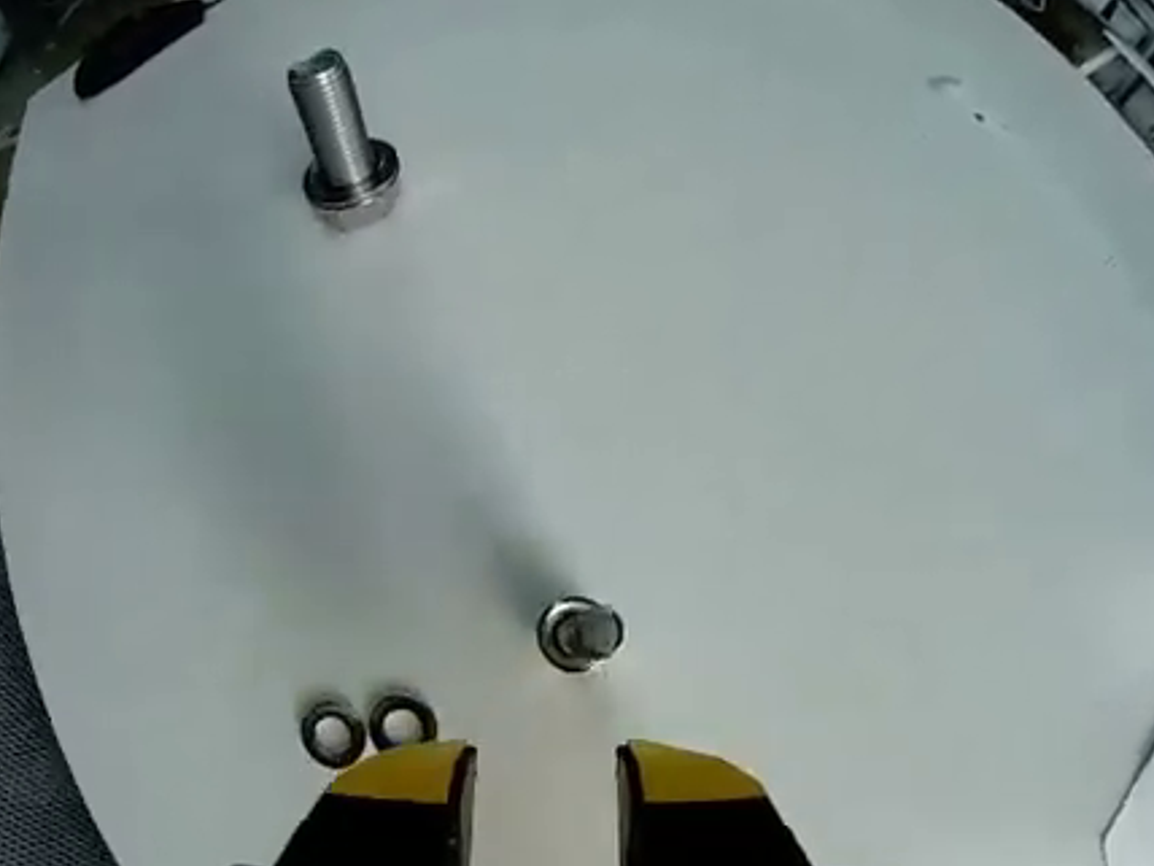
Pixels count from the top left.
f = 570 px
In a horizontally flipped copy of this photo, is the stud to the left or right of the washers at (370, 727)?
=> Left
If the stud slides right in the image, does the sideways gap between it and the washers at (370, 727) get smaller?
=> No
